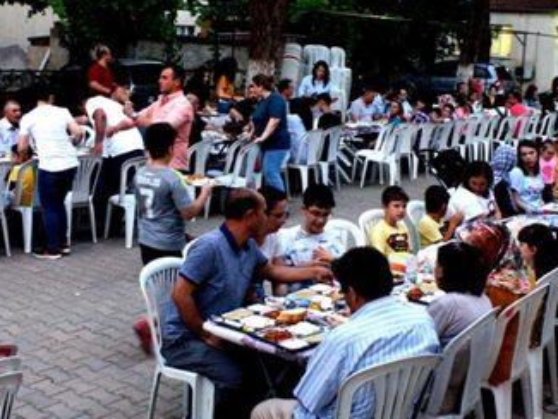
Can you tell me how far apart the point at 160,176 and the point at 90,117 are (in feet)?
12.3

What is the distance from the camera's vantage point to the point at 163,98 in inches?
362

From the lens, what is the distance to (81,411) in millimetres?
5450

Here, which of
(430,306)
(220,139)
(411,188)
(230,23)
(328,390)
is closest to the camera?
(328,390)

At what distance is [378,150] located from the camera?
45.2 ft

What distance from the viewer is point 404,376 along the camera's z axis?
13.0ft

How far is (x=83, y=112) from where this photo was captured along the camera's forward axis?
11.3m

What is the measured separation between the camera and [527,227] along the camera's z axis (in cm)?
614

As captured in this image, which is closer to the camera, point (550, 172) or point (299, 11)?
point (550, 172)

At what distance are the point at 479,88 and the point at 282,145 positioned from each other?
906cm

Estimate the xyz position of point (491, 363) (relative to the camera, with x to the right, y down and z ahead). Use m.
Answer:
(1.20, 0.87, 4.95)

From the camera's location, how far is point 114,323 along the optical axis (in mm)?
7076

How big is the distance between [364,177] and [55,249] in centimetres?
646

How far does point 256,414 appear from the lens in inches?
175

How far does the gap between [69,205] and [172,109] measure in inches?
59.0

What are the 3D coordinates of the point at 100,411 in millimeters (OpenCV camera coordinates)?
(-1115, 1258, 5460)

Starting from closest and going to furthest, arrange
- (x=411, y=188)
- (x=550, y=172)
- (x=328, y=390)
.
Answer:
(x=328, y=390)
(x=550, y=172)
(x=411, y=188)

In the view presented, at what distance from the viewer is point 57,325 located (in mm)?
6942

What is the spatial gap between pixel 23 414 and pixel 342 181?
31.0ft

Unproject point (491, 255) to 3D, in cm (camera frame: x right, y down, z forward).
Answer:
(130, 28, 536)

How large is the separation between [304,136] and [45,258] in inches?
185

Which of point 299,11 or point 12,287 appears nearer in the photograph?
point 12,287

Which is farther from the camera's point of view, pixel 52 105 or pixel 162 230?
pixel 52 105
